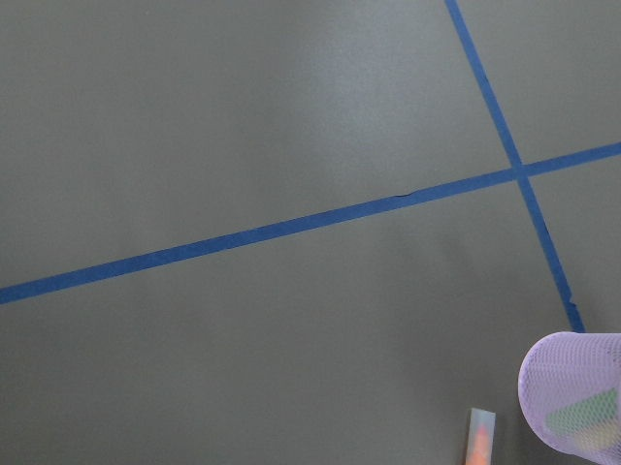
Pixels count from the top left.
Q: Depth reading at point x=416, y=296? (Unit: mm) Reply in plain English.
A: The camera is 321 mm from point x=416, y=296.
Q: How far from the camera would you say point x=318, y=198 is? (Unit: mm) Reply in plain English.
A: Around 327 mm.
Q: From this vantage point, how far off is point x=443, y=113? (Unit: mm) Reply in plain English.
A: Roughly 355 mm from the viewpoint.
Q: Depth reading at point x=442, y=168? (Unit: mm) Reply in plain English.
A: Depth: 345 mm.
